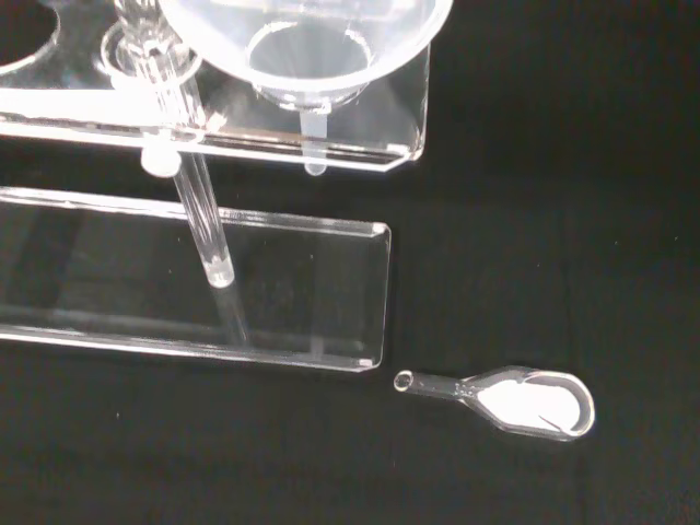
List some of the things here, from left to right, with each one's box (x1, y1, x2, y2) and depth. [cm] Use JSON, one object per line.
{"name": "clear acrylic rack", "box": [0, 0, 452, 372], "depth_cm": 19.2}
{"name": "clear glass tube", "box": [115, 0, 234, 288], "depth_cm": 23.3}
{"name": "translucent plastic funnel", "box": [161, 0, 453, 113], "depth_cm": 22.9}
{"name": "clear spoon with powder", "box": [394, 366, 595, 441], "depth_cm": 37.1}

